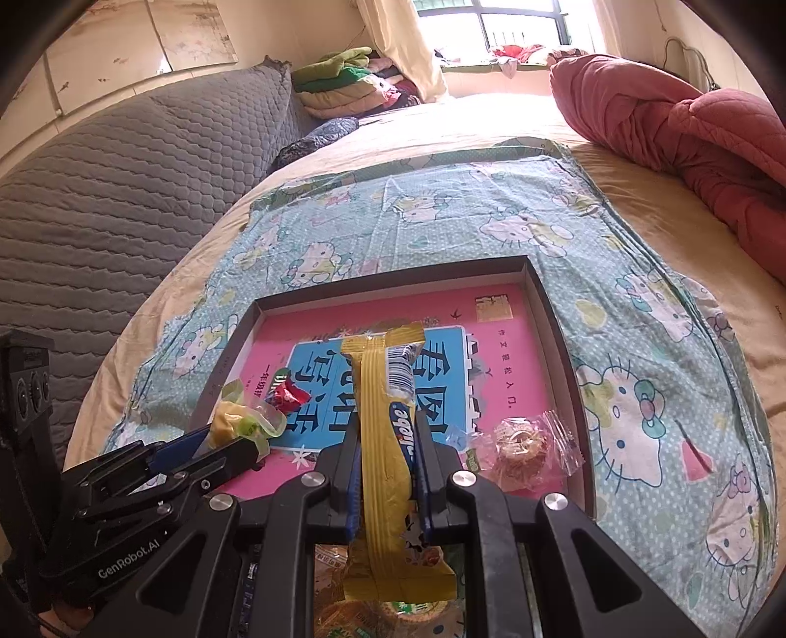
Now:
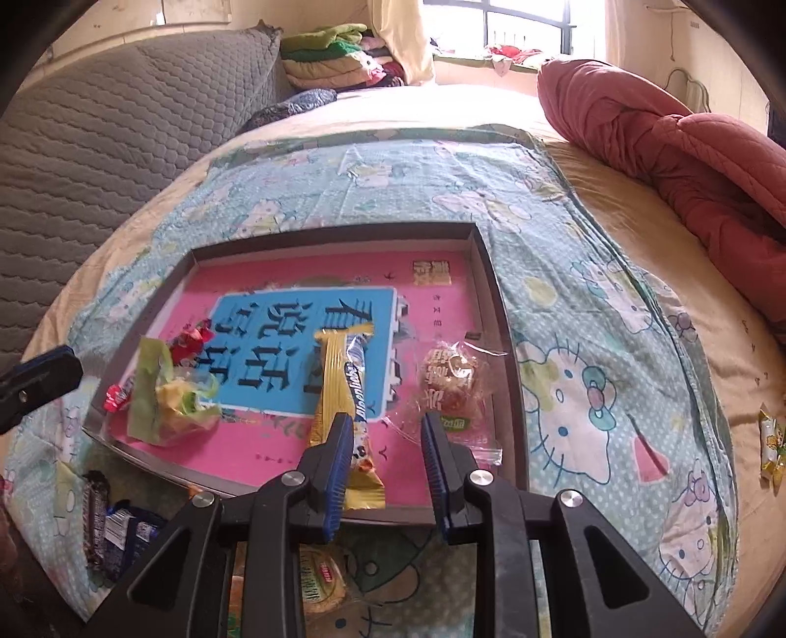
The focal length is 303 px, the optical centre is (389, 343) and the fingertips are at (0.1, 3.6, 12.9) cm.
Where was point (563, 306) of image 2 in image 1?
[613, 325]
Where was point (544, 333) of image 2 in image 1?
[599, 355]
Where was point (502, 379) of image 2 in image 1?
[567, 404]
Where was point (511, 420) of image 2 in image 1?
[578, 442]
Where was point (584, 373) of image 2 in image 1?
[636, 387]
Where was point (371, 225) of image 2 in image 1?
[430, 266]
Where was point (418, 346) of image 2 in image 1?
[491, 380]
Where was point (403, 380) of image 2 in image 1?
[482, 414]
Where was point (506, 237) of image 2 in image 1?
[554, 261]
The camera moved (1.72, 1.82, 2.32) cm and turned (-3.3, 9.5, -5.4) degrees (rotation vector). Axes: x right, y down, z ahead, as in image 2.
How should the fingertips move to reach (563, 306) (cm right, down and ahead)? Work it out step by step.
Match in image 1: (613, 325)
Lens distortion: too large to triangulate
Depth by eye ≈ 21.5 cm
Right of the camera ≈ 14.1 cm
Down from the camera ≈ -3.0 cm
Offset = (right, down, depth) − fingertips = (14.1, -3.0, 21.5) − (0.1, 3.6, 12.9) = (14.0, -6.6, 8.6) cm
Between the fingers? no
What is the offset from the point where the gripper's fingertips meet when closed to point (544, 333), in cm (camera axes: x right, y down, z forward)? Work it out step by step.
Match in image 1: (599, 355)
Lens distortion: too large to triangulate
Depth by eye ≈ 19.8 cm
Right of the camera ≈ 11.2 cm
Down from the camera ≈ -0.8 cm
Offset = (right, down, depth) − fingertips = (11.2, -0.8, 19.8) − (0.1, 3.6, 12.9) = (11.1, -4.4, 6.9) cm
Between the fingers? no
